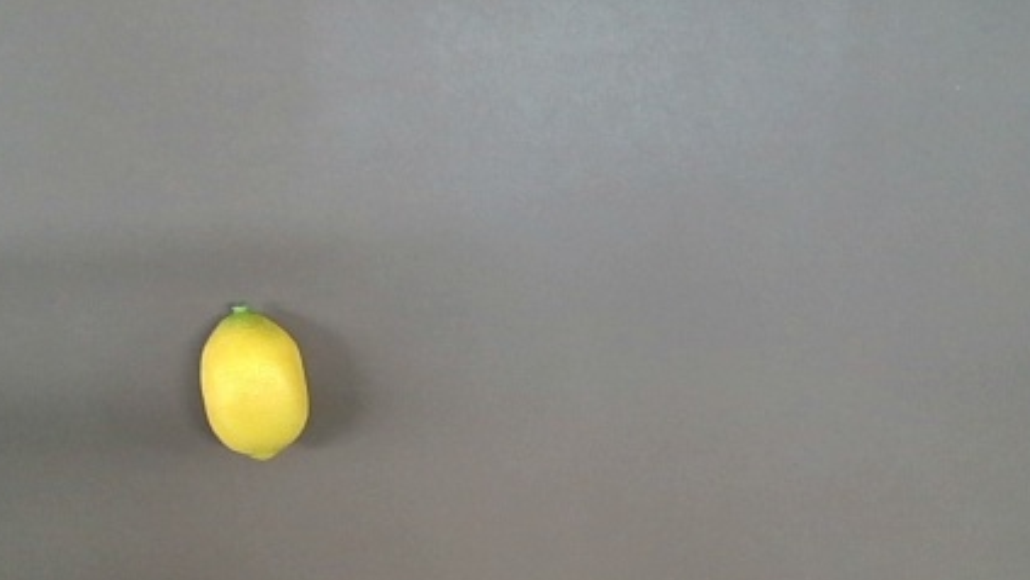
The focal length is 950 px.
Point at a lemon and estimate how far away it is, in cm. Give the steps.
Pixel: (254, 369)
Opposite edges: (240, 305), (266, 459)
Span in the image = sqrt((266 - 240)^2 + (459 - 305)^2) = 156 px
Real span: about 9.3 cm
Distance = focal length * real span / span in the image = 950 * 9.3 / 156 = 56.6 cm
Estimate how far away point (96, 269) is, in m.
0.58
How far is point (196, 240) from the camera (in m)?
0.58
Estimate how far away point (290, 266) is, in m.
0.59
